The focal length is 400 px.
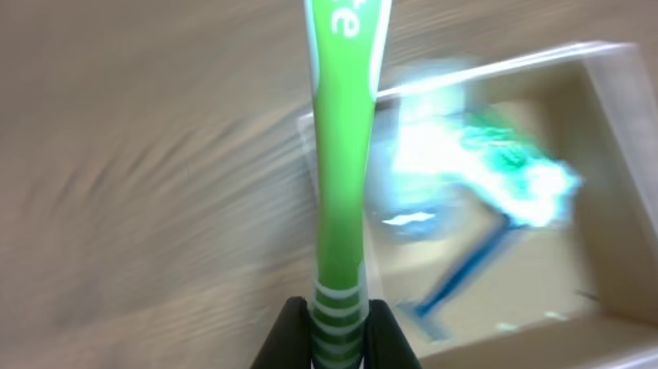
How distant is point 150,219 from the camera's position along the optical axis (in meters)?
0.330

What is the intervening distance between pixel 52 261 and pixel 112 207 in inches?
2.43

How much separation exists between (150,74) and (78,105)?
0.065 meters

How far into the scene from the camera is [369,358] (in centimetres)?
7.1

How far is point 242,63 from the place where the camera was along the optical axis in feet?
1.131

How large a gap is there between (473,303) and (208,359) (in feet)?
0.696

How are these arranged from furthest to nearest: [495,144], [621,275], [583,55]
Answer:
[495,144] → [621,275] → [583,55]

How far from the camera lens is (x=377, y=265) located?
323 mm

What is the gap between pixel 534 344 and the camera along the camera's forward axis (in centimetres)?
28.6

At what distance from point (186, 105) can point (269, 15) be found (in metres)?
0.107

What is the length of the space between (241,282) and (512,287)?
0.217m

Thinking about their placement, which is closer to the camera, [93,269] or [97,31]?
[93,269]

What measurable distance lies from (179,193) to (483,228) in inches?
9.85

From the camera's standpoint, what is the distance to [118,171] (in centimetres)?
33.5

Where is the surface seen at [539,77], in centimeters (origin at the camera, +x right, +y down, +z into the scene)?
(14.4, -7.3, 26.6)

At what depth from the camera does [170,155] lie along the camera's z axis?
336mm

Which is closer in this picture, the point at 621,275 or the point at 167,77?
the point at 621,275

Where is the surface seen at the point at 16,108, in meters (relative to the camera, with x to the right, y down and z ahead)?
(-0.262, -0.064, 0.343)

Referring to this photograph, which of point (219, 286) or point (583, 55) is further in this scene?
point (219, 286)

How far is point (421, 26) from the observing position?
0.346 meters

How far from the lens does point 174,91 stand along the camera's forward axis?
0.343 metres

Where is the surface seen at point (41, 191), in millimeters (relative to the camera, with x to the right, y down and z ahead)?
(-234, 5, 334)

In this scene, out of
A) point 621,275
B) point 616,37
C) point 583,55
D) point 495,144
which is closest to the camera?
point 583,55
